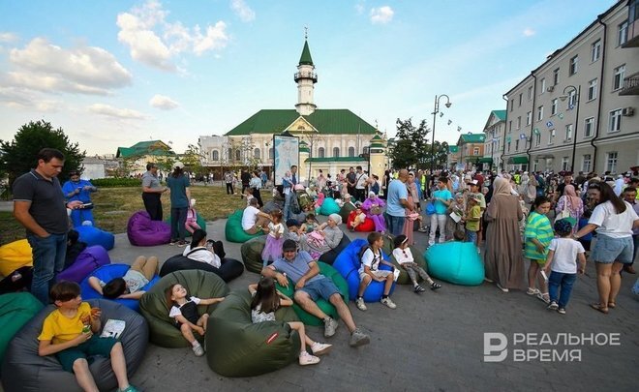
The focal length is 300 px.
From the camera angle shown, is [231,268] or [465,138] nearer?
[231,268]

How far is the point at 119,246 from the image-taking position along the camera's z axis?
8039 millimetres

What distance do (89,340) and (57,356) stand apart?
265 millimetres

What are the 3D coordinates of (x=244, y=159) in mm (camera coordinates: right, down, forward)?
(-12924, -6337, 51688)

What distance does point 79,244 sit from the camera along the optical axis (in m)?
5.39

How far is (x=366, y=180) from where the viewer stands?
15180 millimetres

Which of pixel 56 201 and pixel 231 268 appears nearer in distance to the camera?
pixel 56 201

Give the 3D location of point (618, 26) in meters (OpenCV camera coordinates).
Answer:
(19.63, -11.13, 19.72)

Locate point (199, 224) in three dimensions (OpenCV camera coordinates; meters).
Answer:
(-3.65, 0.86, 9.16)

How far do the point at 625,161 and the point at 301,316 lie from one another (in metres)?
24.6

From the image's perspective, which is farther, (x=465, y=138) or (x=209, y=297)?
(x=465, y=138)

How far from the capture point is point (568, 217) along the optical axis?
720 cm

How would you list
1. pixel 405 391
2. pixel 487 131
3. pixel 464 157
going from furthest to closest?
pixel 464 157
pixel 487 131
pixel 405 391

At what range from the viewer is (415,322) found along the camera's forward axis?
4.31 m

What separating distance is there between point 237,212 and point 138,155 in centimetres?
4647

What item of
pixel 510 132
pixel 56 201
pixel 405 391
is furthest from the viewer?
pixel 510 132

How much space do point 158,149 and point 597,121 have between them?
54.7 m

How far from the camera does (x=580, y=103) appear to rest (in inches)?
935

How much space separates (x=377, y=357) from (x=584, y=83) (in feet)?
98.0

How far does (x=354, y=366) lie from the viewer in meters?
3.35

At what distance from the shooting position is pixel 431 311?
4656 millimetres

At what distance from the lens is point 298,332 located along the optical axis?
3.45 metres

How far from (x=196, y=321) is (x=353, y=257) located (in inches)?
105
